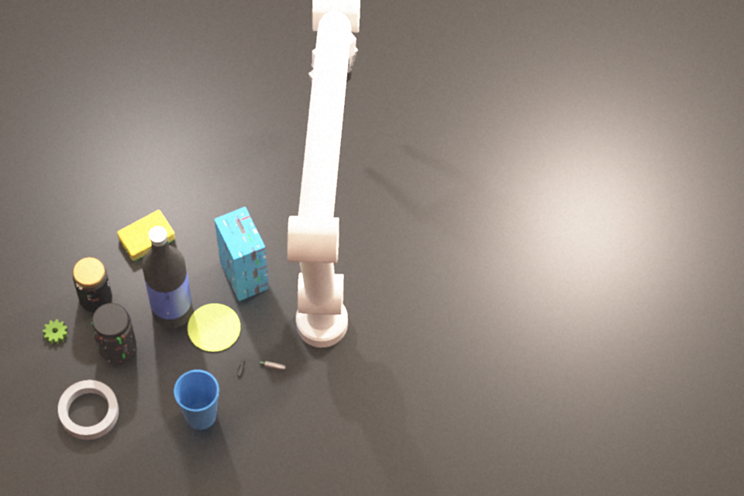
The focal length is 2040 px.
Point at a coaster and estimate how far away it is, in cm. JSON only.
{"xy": [214, 327], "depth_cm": 373.2}
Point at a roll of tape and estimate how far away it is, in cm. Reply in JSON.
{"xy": [82, 390], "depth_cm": 366.0}
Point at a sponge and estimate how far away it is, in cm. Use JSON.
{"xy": [139, 237], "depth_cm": 378.6}
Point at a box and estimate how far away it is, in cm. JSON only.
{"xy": [242, 253], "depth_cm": 361.5}
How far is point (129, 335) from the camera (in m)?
3.640
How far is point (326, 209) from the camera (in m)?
3.240
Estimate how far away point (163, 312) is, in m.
3.677
